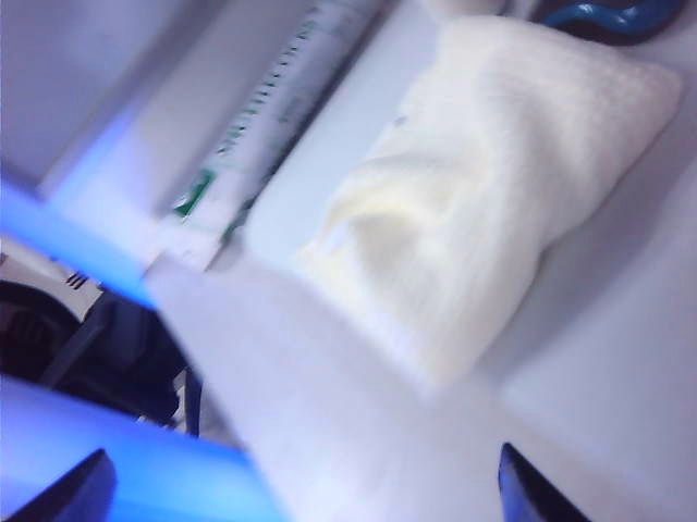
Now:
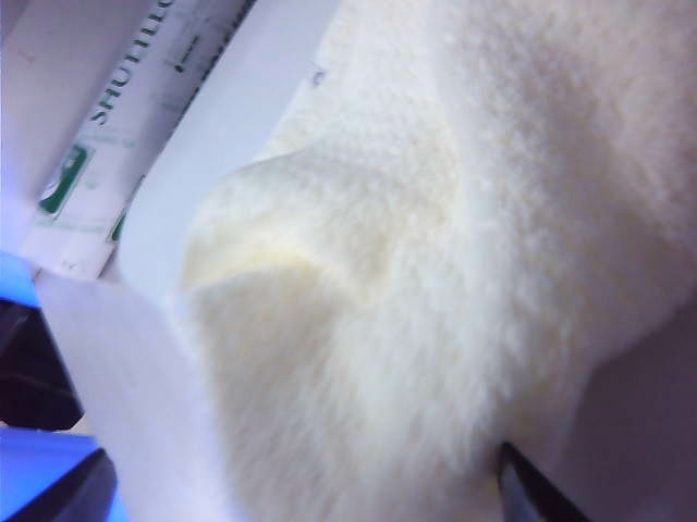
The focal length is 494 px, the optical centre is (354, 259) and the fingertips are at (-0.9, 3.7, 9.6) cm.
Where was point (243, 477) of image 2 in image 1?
[377, 296]
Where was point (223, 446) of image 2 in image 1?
[366, 283]
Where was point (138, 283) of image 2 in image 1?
[264, 252]
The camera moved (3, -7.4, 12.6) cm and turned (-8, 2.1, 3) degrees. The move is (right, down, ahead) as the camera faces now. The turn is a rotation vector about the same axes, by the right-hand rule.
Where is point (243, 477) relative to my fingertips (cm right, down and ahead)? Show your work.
Match in image 1: (377, 296)
Lens distortion: small
Without the rotation = (377, 296) rotated by (8, -2.1, -3) degrees = (359, 226)
Parallax in y = 226 - 477 = -251 px
Pixels from centre = 226 - 259 = -33 px
Depth = (focal length * move down - pixels from centre * move ahead) / parallax = (494 * (-7.4) - (-33) * 12.6) / (-251) = (-3655.6 - (-415.8)) / (-251) = -3239.8 / (-251) = 12.9 cm
Right of the camera = (x - centre x) * depth / focal length = (243 - 354) * 12.9 / 494 = -2.9 cm
Down from the camera = (y - centre y) * depth / focal length = (477 - 259) * 12.9 / 494 = 5.7 cm
Offset = (right, down, depth) - fingertips = (-2.9, 5.7, 12.9) - (-0.9, 3.7, 9.6) = (-2.0, 2.0, 3.3) cm
Between the fingers? no
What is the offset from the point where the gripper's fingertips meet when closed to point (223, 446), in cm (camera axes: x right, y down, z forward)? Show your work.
Match in image 1: (366, 283)
Lens distortion: small
Without the rotation = (366, 283) rotated by (8, -2.1, -3) degrees = (347, 214)
Parallax in y = 214 - 446 = -232 px
Pixels from centre = 214 - 259 = -45 px
Depth = (focal length * move down - pixels from centre * move ahead) / parallax = (494 * (-7.4) - (-45) * 12.6) / (-232) = (-3655.6 - (-567)) / (-232) = -3088.6 / (-232) = 13.3 cm
Right of the camera = (x - centre x) * depth / focal length = (223 - 354) * 13.3 / 494 = -3.5 cm
Down from the camera = (y - centre y) * depth / focal length = (446 - 259) * 13.3 / 494 = 5.0 cm
Offset = (right, down, depth) - fingertips = (-3.5, 5.0, 13.3) - (-0.9, 3.7, 9.6) = (-2.6, 1.3, 3.7) cm
Between the fingers? no
